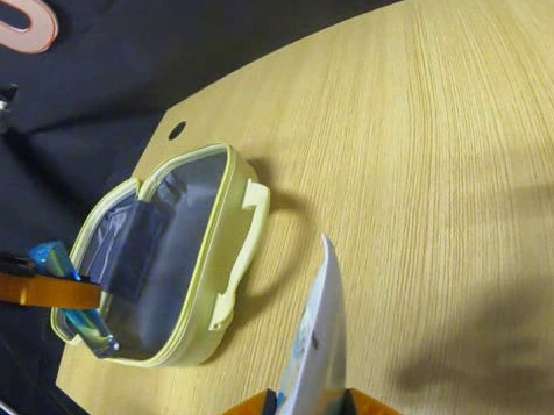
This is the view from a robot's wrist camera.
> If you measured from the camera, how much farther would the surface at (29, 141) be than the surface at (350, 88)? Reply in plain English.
My estimate is 41.3 centimetres.
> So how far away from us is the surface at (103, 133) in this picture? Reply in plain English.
Maybe 93.2 centimetres.
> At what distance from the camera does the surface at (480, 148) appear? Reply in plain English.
29.6 centimetres.
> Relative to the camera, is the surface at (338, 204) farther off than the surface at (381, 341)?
yes
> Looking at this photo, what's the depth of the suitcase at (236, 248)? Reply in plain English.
38.0 centimetres.
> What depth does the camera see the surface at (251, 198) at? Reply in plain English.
Approximately 39.4 centimetres.
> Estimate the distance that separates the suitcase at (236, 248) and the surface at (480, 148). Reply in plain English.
They're about 26.1 centimetres apart.
